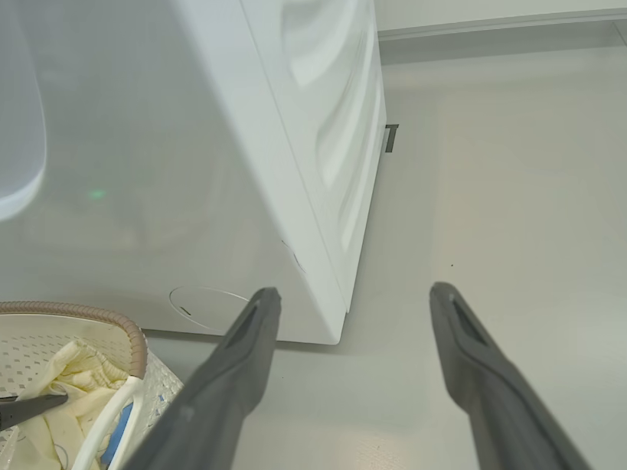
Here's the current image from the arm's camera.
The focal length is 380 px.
From where the camera is, is the basket at (66, 314) the more distant one compared to the surface at (160, 167)?
Answer:
yes
From where the camera is, is the surface at (217, 42) the more distant one compared to the washing machine at (296, 126)?
Answer:
no
From where the camera is, is the surface at (47, 318) the more distant one compared to the surface at (530, 191)?
Answer:
no
From where the camera is, is the surface at (107, 96) the more distant one compared to the surface at (223, 451)?
Answer:
yes
